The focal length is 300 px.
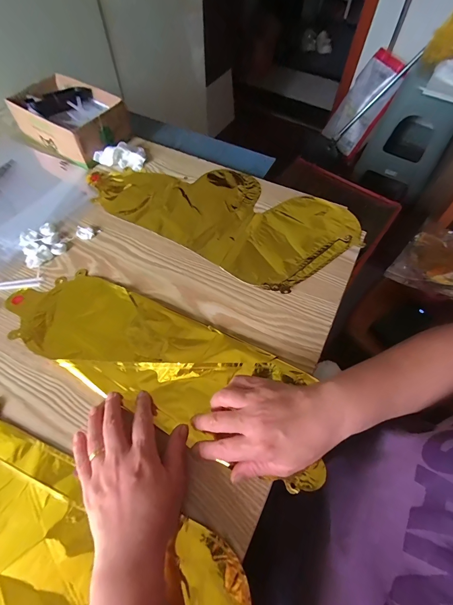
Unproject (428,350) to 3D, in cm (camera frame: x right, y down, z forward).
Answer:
(21.1, 5.0, 31.0)

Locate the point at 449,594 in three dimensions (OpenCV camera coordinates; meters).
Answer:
(0.126, 0.164, 0.167)

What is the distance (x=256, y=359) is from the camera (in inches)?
14.34

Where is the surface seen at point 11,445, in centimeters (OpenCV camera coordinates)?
(-23.2, 15.4, 32.0)

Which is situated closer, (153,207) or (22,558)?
(22,558)

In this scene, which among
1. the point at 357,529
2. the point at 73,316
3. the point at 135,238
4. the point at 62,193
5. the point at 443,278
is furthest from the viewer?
the point at 443,278

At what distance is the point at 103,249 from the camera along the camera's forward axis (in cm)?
46.0

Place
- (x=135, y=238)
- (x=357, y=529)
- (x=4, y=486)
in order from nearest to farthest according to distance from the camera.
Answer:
(x=357, y=529)
(x=4, y=486)
(x=135, y=238)

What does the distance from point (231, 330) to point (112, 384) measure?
0.517 ft

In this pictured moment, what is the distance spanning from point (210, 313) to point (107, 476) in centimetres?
21.4

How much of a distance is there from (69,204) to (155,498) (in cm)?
47.0

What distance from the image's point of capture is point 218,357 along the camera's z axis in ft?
1.20

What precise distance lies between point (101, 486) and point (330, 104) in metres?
2.76

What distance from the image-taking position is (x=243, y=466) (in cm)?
29.0

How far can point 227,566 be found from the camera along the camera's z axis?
26.9 cm

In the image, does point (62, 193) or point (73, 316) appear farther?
point (62, 193)

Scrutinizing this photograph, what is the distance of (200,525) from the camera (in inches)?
11.23

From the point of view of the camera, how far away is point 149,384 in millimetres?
352

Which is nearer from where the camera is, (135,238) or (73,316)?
(73,316)

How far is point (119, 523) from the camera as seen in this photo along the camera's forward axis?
0.791 ft

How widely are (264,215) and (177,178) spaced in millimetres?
183

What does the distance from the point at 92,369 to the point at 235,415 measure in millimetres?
188

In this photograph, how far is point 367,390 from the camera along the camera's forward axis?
29.3 cm
